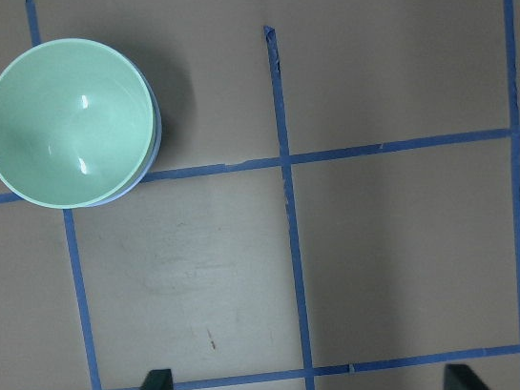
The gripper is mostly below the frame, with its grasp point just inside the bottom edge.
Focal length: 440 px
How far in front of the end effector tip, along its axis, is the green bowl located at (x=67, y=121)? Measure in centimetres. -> 30.1cm
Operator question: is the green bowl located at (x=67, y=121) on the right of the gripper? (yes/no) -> no
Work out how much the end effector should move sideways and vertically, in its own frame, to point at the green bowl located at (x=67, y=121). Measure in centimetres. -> 22.0cm to the left and 12.2cm up
